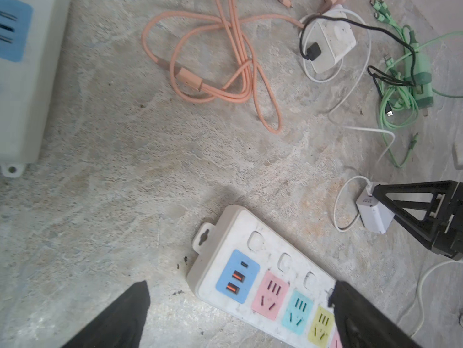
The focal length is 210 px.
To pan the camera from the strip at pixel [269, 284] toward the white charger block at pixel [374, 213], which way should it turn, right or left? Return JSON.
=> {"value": "right"}
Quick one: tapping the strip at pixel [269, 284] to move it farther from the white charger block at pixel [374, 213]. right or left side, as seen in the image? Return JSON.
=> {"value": "right"}
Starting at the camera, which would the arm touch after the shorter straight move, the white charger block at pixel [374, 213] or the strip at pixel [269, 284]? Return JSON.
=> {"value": "the strip"}
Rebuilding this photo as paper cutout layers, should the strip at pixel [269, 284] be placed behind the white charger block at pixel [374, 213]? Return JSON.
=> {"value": "no"}
